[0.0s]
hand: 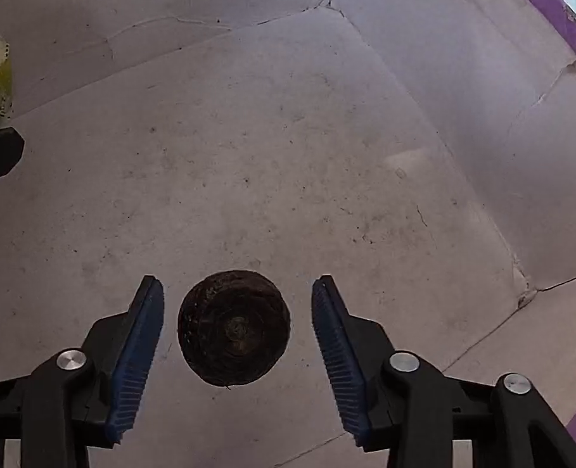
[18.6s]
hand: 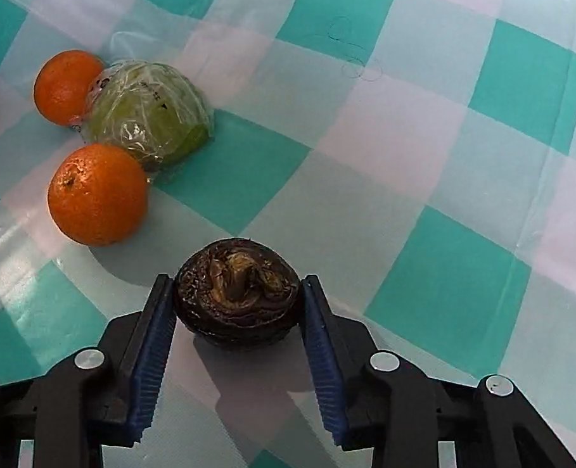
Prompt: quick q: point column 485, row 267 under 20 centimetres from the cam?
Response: Yep.

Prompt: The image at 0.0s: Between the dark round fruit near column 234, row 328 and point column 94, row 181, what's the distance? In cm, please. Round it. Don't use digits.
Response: Fourteen centimetres.

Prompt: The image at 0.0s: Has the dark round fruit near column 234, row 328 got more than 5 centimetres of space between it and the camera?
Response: Yep.

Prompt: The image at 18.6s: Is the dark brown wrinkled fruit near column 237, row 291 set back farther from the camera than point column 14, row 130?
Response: Nope.

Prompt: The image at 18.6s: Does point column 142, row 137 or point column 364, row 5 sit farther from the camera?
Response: Point column 364, row 5.

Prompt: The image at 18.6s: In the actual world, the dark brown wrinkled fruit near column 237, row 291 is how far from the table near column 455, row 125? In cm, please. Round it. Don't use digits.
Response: Thirteen centimetres.

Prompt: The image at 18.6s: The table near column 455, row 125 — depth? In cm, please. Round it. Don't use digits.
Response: Seventeen centimetres.

